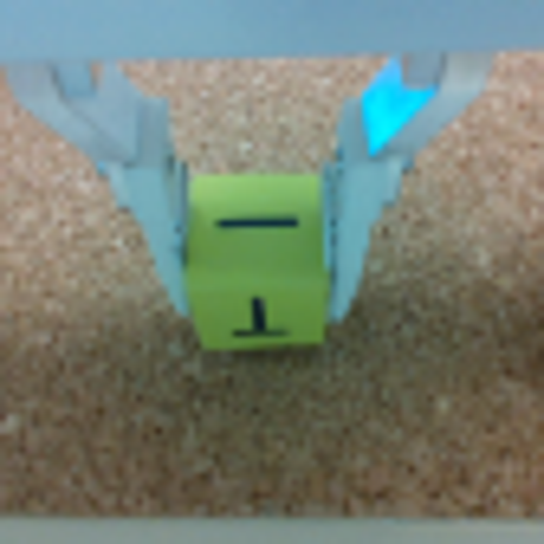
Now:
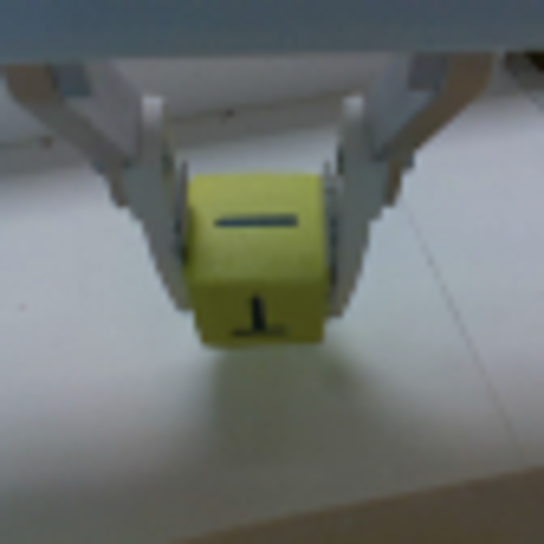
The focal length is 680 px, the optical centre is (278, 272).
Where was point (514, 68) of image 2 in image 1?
out of view
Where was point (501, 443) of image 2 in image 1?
out of view
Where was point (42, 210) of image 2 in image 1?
out of view
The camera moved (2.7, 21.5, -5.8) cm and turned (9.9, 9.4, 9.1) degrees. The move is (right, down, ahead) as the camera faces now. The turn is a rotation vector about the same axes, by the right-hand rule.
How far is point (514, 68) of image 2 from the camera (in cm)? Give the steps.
Same point in image 1: out of view, so can't triangulate
Estimated depth ≈ 31.8 cm
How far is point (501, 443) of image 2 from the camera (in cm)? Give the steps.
Same point in image 1: out of view, so can't triangulate
Estimated depth ≈ 19.3 cm
